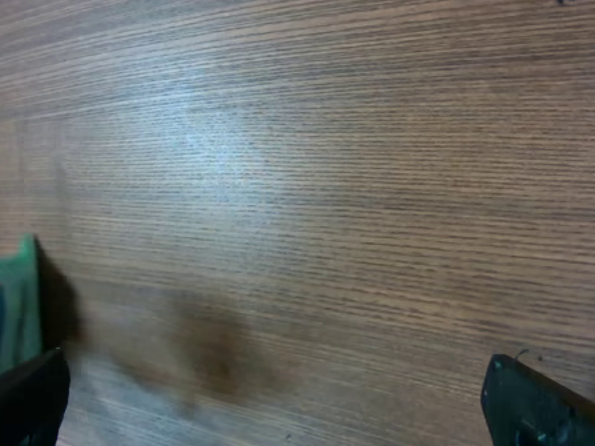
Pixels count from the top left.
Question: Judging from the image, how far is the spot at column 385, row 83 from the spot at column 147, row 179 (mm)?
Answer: about 142 mm

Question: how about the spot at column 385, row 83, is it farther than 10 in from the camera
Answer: no

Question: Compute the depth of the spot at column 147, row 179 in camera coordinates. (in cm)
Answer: about 24.6 cm

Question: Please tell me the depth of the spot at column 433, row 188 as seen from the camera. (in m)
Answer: about 0.189 m

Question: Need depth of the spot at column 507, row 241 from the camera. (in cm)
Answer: about 18.1 cm

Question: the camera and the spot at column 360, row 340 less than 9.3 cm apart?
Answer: no

